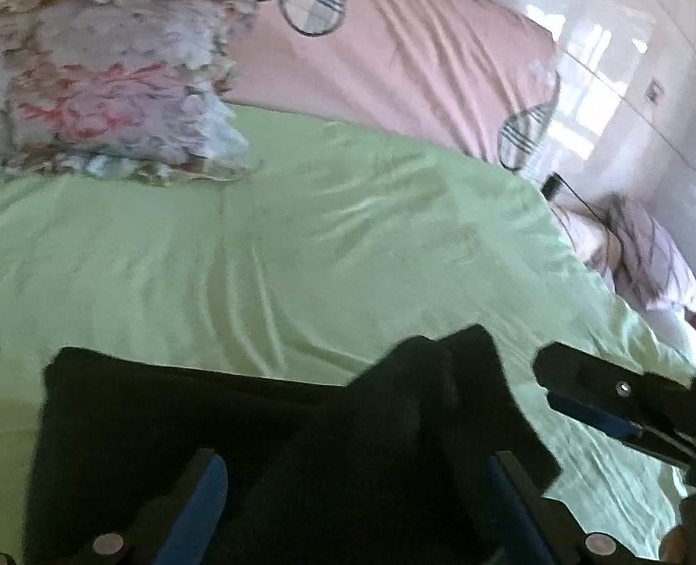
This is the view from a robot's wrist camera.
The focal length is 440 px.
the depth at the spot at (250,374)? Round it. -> Maybe 29 cm.
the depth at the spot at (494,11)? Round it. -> Maybe 75 cm.
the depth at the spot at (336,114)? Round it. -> Maybe 66 cm.
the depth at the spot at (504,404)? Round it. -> Maybe 19 cm.
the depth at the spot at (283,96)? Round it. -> Maybe 61 cm.
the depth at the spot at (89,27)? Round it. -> Maybe 38 cm.
